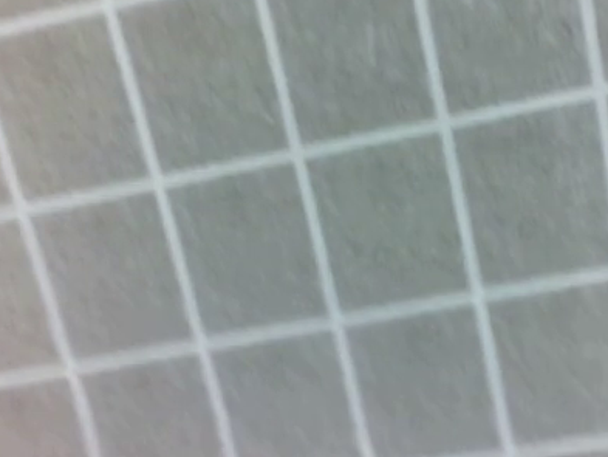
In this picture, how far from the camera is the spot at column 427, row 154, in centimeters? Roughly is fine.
23
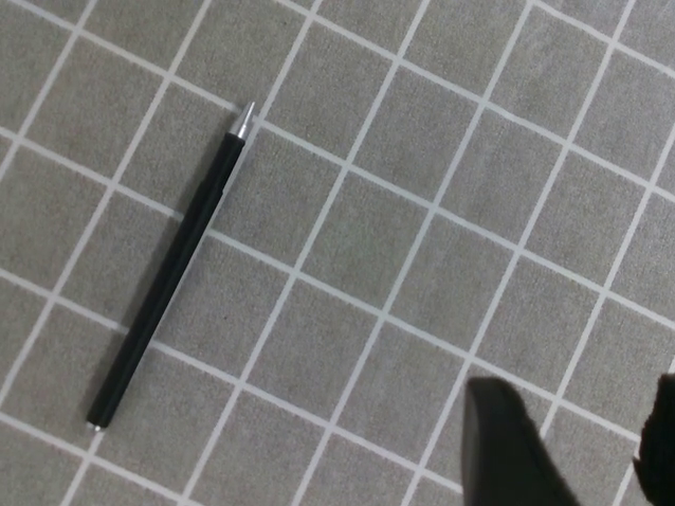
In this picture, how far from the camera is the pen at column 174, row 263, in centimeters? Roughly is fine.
25
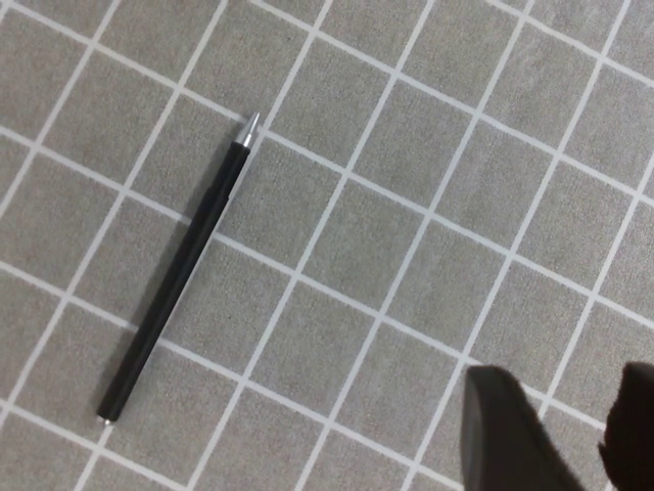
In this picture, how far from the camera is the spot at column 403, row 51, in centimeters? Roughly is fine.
27
